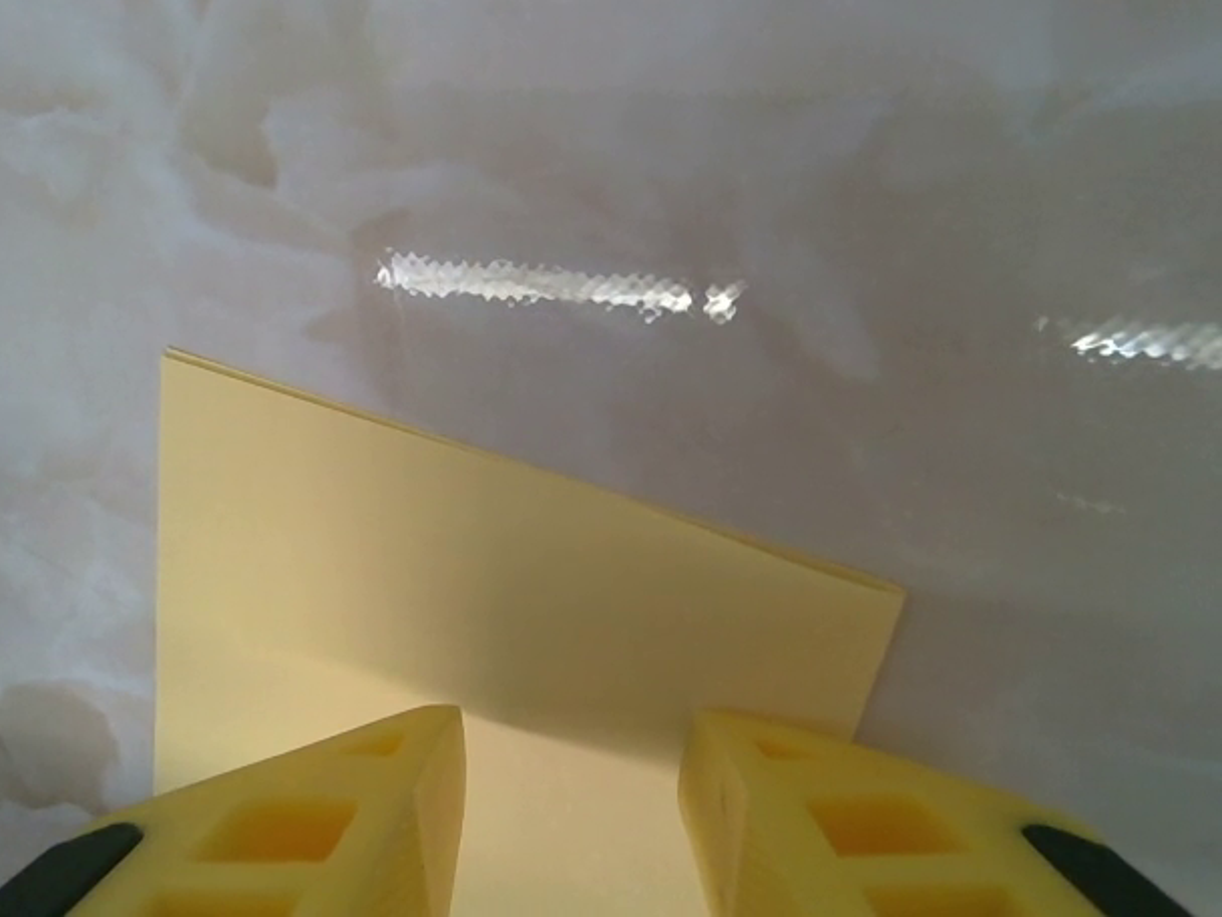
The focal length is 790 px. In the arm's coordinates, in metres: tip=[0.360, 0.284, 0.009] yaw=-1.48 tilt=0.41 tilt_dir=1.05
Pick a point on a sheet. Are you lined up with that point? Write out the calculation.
Sheet: pixel (519, 556)
Spot straight below the gripper: (590, 732)
Offset right in the image ≈ -0.009 m
Offset up in the image ≈ 0.022 m
Image right, in the arm's axes = (cos(yaw), sin(yaw)) = (cos(-1.48), sin(-1.48)) = (0.091, -0.996)
Image up, in the arm's axes = (-sin(yaw), cos(yaw)) = (0.996, 0.091)
Move = offset right × image right + offset up × image up = -0.009 × (0.091, -0.996) + 0.022 × (0.996, 0.091) = (0.021, 0.011) m
Target = tip + move = (0.360, 0.284) + (0.021, 0.011) = (0.381, 0.295) m
Length of the move = √(0.021² + 0.011²) = 0.024 m
Lined up (within 0.02 m)? 0.024 ≥ 0.02, so no
